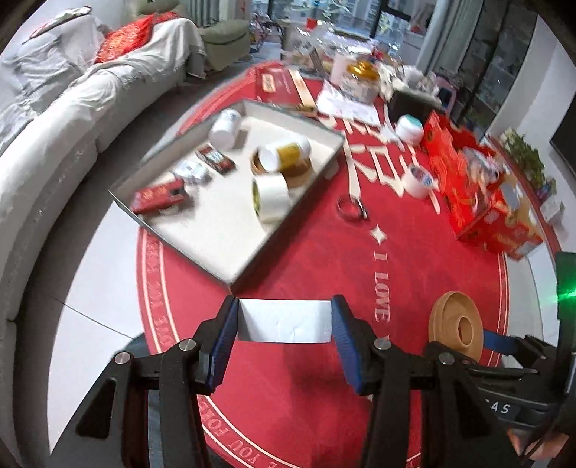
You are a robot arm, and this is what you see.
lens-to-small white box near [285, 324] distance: 10.9 cm
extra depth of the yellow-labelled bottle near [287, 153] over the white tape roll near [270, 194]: 3.5 cm
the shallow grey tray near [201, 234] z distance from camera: 24.0 cm
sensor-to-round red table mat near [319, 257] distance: 24.8 cm
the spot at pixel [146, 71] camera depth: 75.1 cm
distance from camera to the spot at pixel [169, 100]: 124.0 cm
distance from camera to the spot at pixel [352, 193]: 31.1 cm
